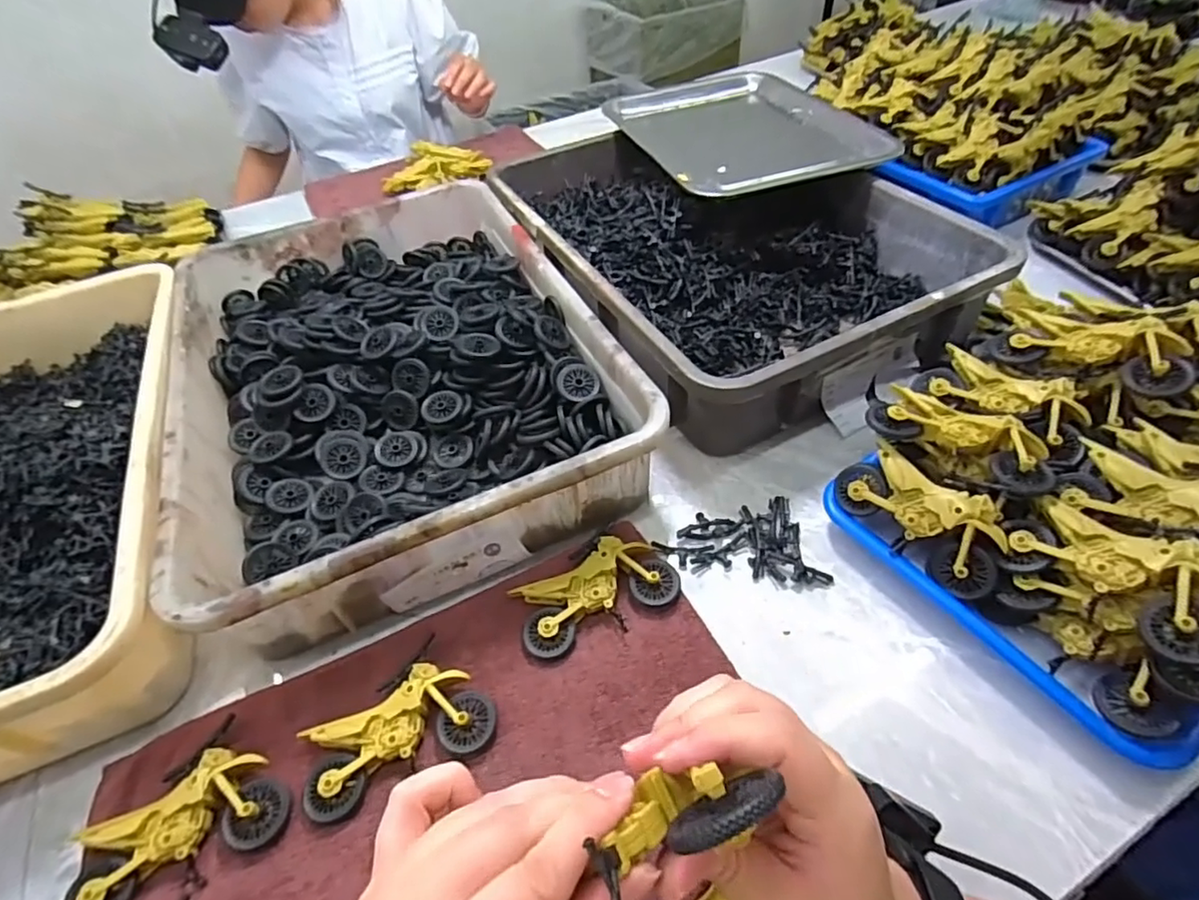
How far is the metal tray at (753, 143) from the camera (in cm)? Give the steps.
Edges: (603, 105), (902, 149)
Real size ≈ 38.9 cm
Size in the image = √((902 − 603)² + (149 − 105)²) = 302 px
Focal length ≈ 590 px
Depth = focal length × real size ÷ size in the image = 590 × 38.9 ÷ 302 = 76.0 cm
